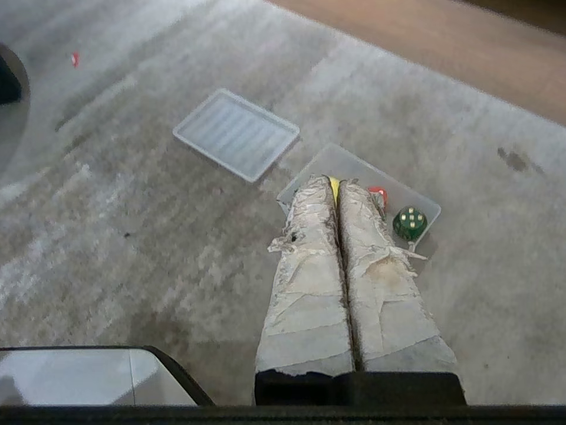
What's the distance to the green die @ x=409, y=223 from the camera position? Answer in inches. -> 27.5 in, roughly.
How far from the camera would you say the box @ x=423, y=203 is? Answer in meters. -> The depth is 0.721 m.
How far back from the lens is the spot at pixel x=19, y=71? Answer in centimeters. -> Roughly 115.6 cm.
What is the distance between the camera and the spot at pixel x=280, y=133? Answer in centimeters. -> That's 91.0 cm.
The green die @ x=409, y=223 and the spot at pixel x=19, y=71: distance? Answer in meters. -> I get 1.197 m.
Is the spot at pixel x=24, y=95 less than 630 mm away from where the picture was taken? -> No.
